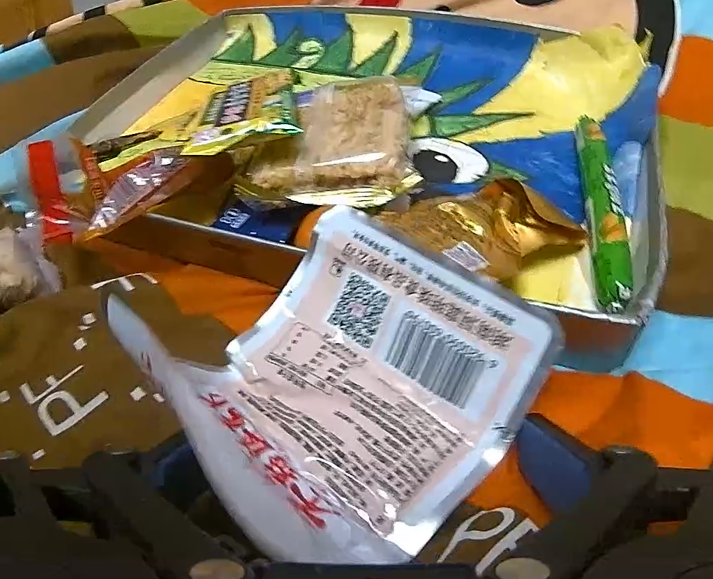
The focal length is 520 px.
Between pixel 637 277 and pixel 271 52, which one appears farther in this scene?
pixel 271 52

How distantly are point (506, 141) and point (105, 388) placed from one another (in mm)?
243

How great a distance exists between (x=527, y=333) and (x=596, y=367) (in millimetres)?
59

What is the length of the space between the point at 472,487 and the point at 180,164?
0.634 feet

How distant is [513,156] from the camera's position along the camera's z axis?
27.3 cm

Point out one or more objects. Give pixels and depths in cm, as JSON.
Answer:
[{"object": "rice cake", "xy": [351, 137], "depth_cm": 24.3}, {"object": "metal tray", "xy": [608, 332], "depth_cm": 16.1}, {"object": "white packet", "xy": [400, 361], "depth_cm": 14.7}]

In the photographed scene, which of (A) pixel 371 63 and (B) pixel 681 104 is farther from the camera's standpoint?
(A) pixel 371 63

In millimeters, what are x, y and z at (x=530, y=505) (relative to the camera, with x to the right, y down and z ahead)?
(46, 57, 125)

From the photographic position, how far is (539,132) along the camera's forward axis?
288mm

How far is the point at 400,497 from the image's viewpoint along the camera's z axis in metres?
0.127

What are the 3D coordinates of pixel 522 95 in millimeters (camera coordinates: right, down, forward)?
(108, -127, 313)

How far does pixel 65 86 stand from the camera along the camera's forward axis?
0.323 m

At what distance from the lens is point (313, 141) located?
0.244 meters

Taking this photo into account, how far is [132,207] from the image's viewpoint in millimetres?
223

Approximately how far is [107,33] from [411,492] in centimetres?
42.7

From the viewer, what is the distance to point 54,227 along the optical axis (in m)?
0.212

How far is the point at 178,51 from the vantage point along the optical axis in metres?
0.375

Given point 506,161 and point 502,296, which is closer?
point 502,296
